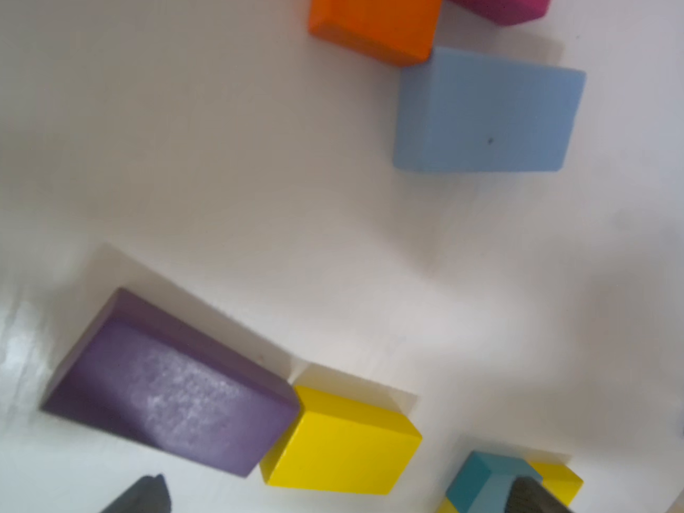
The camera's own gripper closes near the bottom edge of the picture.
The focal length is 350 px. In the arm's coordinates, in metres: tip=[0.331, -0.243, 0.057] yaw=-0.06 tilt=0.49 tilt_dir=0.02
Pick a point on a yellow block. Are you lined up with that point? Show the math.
Yellow block: pixel (347, 447)
Where the gripper would land: (303, 432)
Gap right in the image: about 0.016 m
Gap up in the image: about -0.013 m
Image right, in the arm's axes = (cos(yaw), sin(yaw)) = (cos(-0.06), sin(-0.06)) = (0.998, -0.060)
Image up, in the arm's axes = (-sin(yaw), cos(yaw)) = (0.060, 0.998)
Move = gap right * image right + gap up * image up = 0.016 * (0.998, -0.060) + (-0.013) * (0.060, 0.998) = (0.015, -0.014) m
New position = tip + move = (0.331, -0.243) + (0.015, -0.014) = (0.346, -0.257) m
Distance to move = sqrt(0.015^2 + (-0.014)^2) = 0.021 m
Lined up (within 0.02 m)? 0.021 >= 0.02, so no
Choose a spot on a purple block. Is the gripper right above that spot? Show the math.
Purple block: pixel (147, 381)
Where the gripper would land: (303, 432)
Gap right in the image: about -0.039 m
Gap up in the image: about 0.031 m
Image right, in the arm's axes = (cos(yaw), sin(yaw)) = (cos(-0.06), sin(-0.06)) = (0.998, -0.060)
Image up, in the arm's axes = (-sin(yaw), cos(yaw)) = (0.060, 0.998)
Move = gap right * image right + gap up * image up = -0.039 * (0.998, -0.060) + 0.031 * (0.060, 0.998) = (-0.037, 0.033) m
New position = tip + move = (0.331, -0.243) + (-0.037, 0.033) = (0.294, -0.210) m
Distance to move = sqrt((-0.037)^2 + 0.033^2) = 0.050 m
Lined up (within 0.02 m)? 0.050 >= 0.02, so no
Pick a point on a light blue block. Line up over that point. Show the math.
Light blue block: pixel (488, 111)
Where the gripper would land: (303, 432)
Gap right in the image: about 0.061 m
Gap up in the image: about 0.089 m
Image right, in the arm's axes = (cos(yaw), sin(yaw)) = (cos(-0.06), sin(-0.06)) = (0.998, -0.060)
Image up, in the arm's axes = (-sin(yaw), cos(yaw)) = (0.060, 0.998)
Move = gap right * image right + gap up * image up = 0.061 * (0.998, -0.060) + 0.089 * (0.060, 0.998) = (0.066, 0.085) m
New position = tip + move = (0.331, -0.243) + (0.066, 0.085) = (0.397, -0.158) m
Distance to move = sqrt(0.066^2 + 0.085^2) = 0.108 m
Lined up already (within 0.02 m)? 0.108 >= 0.02, so no
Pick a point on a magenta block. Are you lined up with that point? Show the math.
Magenta block: pixel (509, 2)
Where the gripper would land: (303, 432)
Gap right in the image: about 0.065 m
Gap up in the image: about 0.113 m
Image right, in the arm's axes = (cos(yaw), sin(yaw)) = (cos(-0.06), sin(-0.06)) = (0.998, -0.060)
Image up, in the arm's axes = (-sin(yaw), cos(yaw)) = (0.060, 0.998)
Move = gap right * image right + gap up * image up = 0.065 * (0.998, -0.060) + 0.113 * (0.060, 0.998) = (0.072, 0.109) m
New position = tip + move = (0.331, -0.243) + (0.072, 0.109) = (0.403, -0.134) m
Distance to move = sqrt(0.072^2 + 0.109^2) = 0.131 m
Lined up (within 0.02 m)? 0.131 >= 0.02, so no
